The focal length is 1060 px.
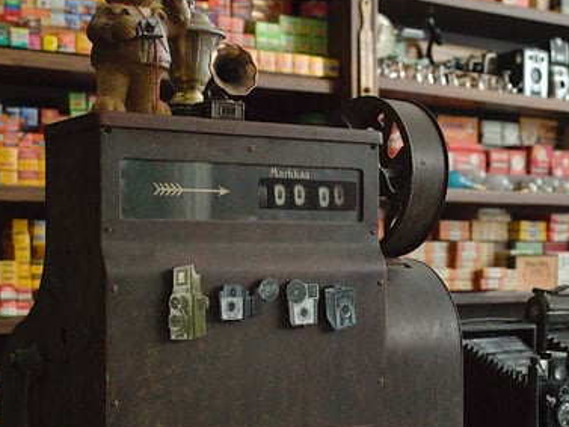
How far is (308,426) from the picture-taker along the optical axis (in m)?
1.35

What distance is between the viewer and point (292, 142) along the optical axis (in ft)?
4.50

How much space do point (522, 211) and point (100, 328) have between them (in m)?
3.49

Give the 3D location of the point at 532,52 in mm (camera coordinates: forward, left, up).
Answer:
(4148, -972, 635)

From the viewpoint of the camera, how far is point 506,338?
2.01 m

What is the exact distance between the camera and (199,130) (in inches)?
51.2

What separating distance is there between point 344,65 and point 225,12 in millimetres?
430

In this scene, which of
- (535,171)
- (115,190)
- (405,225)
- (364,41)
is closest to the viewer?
(115,190)

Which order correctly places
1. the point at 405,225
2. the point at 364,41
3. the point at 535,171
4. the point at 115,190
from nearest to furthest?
the point at 115,190
the point at 405,225
the point at 364,41
the point at 535,171

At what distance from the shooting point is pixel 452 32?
14.4 ft

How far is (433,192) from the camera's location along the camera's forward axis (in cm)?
159

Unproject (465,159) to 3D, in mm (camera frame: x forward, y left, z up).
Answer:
(3984, -684, 206)

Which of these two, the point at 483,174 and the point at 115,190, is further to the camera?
the point at 483,174

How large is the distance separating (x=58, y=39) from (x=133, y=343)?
6.77 ft

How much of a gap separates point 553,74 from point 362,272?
3.04 metres

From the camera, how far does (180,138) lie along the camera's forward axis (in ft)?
4.23

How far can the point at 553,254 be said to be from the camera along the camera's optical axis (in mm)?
4152

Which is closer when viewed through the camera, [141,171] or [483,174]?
[141,171]

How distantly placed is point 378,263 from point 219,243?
239mm

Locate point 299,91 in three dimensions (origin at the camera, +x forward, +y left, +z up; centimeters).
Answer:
(353, -5, 40)

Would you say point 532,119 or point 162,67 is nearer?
point 162,67

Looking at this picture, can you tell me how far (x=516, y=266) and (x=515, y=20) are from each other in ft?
3.28

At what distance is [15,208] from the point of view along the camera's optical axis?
11.1 ft
